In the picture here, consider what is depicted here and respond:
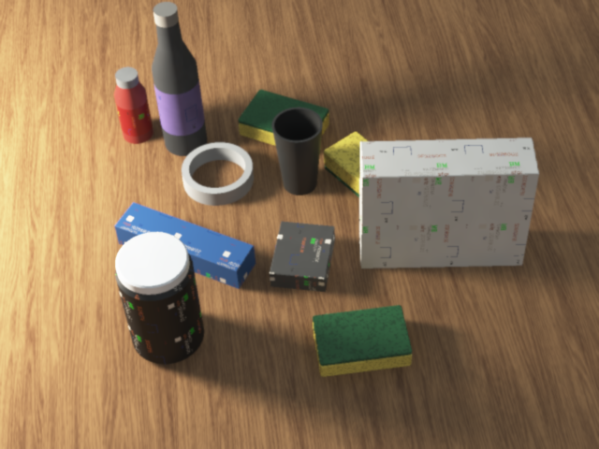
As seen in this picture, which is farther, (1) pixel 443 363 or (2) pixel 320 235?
(2) pixel 320 235

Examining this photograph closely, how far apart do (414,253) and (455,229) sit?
6.4 centimetres

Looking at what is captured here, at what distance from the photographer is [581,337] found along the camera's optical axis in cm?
130.3

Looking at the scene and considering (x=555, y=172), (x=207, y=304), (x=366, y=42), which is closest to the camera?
(x=207, y=304)

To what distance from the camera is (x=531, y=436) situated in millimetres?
1218

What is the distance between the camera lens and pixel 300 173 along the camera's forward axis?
1432 mm

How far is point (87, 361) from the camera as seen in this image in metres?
1.305

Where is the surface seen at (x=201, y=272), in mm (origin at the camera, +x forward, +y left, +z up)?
(1381, 123, -61)

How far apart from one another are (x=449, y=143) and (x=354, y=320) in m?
0.236

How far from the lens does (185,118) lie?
1474 millimetres

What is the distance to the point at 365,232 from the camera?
1330 mm

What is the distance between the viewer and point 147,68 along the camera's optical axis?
1.652 metres

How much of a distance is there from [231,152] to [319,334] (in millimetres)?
336

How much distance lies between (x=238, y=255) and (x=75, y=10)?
616 mm

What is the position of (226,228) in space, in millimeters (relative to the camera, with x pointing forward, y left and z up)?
(1436, 95, -6)

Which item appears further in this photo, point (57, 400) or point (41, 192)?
point (41, 192)

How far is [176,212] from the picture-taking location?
145.7 cm
